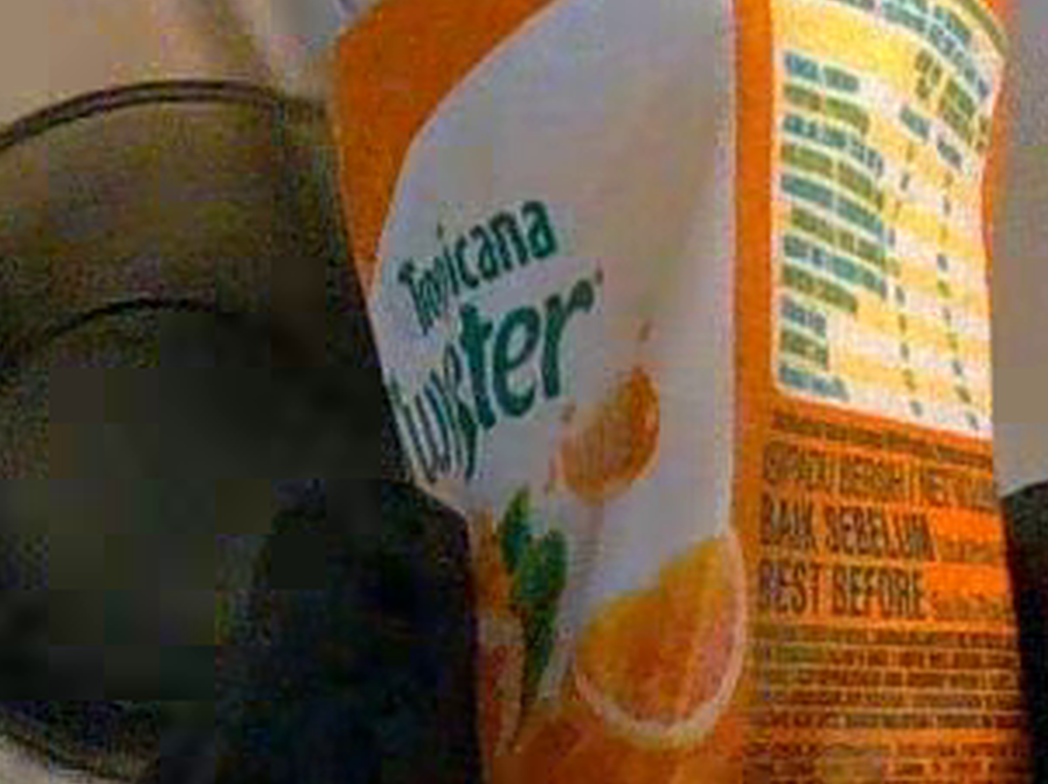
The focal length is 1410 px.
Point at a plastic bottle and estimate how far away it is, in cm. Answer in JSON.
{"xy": [692, 407], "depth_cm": 7.4}
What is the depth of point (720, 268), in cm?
7.5
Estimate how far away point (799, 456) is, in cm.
7.5
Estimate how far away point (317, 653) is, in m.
0.071
